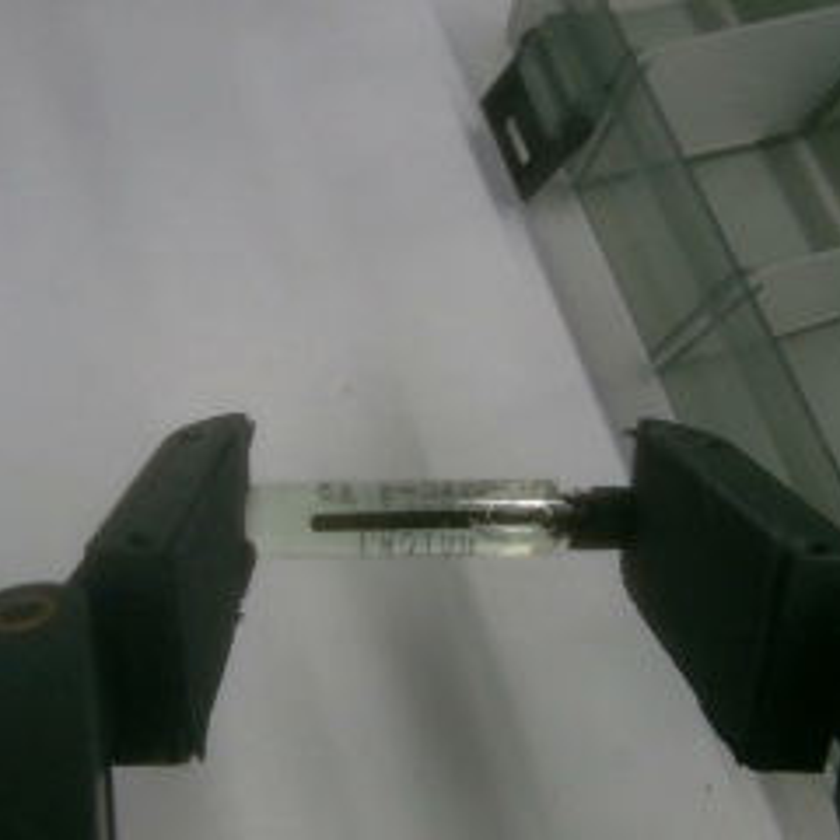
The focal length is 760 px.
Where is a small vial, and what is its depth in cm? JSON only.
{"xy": [330, 516], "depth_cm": 8.7}
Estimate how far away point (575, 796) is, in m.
0.141
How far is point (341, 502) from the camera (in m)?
0.088
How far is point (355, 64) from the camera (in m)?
0.187
